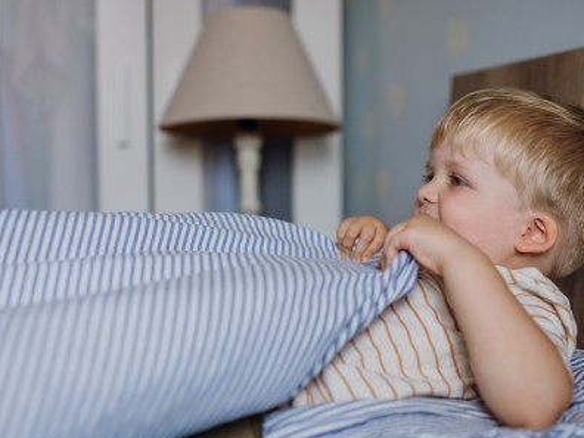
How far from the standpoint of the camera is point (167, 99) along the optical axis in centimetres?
187

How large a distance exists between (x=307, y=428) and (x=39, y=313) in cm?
24

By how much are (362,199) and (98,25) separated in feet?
3.40

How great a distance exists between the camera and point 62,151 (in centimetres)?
187

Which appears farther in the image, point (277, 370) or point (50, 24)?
point (50, 24)

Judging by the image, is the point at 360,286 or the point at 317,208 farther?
the point at 317,208

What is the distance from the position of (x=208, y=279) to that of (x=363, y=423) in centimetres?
19

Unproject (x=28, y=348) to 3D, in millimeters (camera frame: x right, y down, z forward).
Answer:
(-172, 85, 366)

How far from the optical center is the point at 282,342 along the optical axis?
1.50ft

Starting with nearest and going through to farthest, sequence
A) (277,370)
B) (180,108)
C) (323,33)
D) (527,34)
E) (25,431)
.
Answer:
1. (25,431)
2. (277,370)
3. (527,34)
4. (180,108)
5. (323,33)

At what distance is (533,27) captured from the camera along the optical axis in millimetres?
1194

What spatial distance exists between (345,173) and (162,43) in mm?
764

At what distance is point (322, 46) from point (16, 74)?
0.99 meters

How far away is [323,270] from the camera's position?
51 cm

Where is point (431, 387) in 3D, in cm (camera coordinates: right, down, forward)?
(14, 17, 57)

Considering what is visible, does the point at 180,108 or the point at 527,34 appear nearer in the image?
the point at 527,34

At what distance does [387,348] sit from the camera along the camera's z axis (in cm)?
59

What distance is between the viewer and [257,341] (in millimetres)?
444

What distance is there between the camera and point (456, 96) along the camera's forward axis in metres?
1.30

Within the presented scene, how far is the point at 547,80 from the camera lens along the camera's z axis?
103cm

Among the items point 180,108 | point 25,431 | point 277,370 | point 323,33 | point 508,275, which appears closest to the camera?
point 25,431

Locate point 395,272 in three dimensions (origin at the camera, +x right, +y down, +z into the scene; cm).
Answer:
(10, 5, 54)

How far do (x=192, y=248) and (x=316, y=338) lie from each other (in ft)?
0.76
